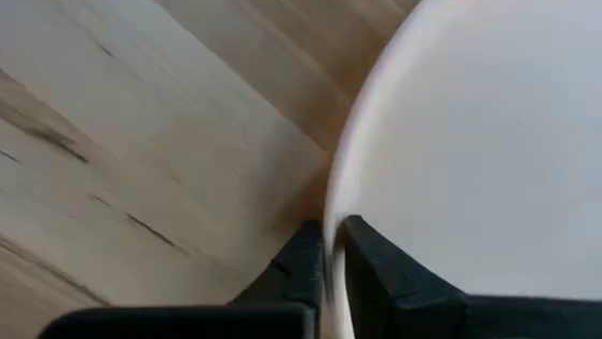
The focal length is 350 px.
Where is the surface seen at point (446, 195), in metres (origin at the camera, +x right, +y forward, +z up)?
(0.045, 0.109, -0.008)

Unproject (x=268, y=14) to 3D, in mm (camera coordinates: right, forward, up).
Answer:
(-9, 97, 43)

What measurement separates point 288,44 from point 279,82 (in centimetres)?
1.1

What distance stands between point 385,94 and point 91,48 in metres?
0.085

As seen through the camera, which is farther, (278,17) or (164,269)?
(164,269)

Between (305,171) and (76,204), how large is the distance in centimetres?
7.5

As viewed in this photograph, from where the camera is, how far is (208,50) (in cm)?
9.9

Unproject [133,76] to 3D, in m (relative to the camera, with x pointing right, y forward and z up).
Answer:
(-0.049, 0.101, 0.027)

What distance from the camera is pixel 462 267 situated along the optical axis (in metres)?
0.116

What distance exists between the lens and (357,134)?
10.1 cm

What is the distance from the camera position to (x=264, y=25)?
0.320 ft

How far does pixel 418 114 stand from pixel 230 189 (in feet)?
0.200

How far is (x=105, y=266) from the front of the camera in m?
0.117

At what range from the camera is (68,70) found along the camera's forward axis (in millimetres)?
101

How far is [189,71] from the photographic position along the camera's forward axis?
0.101 meters

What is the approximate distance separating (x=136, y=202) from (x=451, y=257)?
0.104 meters

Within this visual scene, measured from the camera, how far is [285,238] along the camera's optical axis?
0.374 ft

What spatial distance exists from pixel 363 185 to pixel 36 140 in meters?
0.101

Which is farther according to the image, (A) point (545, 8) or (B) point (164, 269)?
(B) point (164, 269)

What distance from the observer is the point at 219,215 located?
4.41 inches
